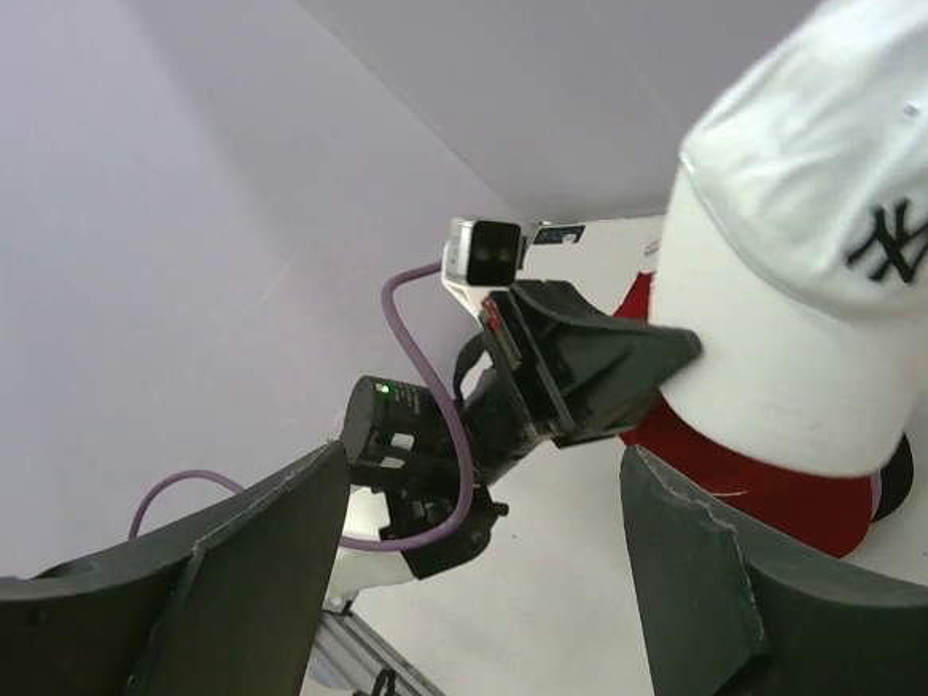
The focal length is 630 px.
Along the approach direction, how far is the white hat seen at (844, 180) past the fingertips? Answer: Something like 0.142 metres.
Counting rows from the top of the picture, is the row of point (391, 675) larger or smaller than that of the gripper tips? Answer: The row number is larger for point (391, 675).
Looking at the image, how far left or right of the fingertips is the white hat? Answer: It's 0.140 metres right.
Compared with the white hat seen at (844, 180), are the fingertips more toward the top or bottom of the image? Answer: The fingertips are nearer the bottom of the image than the white hat seen at (844, 180).
